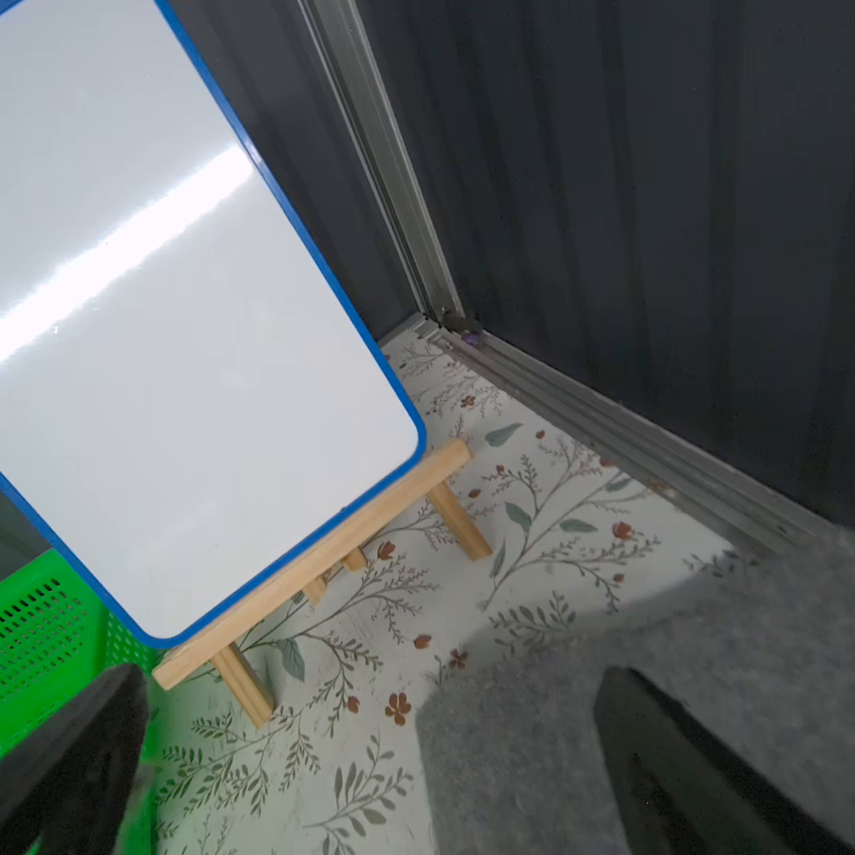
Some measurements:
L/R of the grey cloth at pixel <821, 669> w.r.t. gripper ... Right
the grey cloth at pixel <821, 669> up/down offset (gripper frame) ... 3.5 inches down
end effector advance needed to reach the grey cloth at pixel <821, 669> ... 2.9 inches
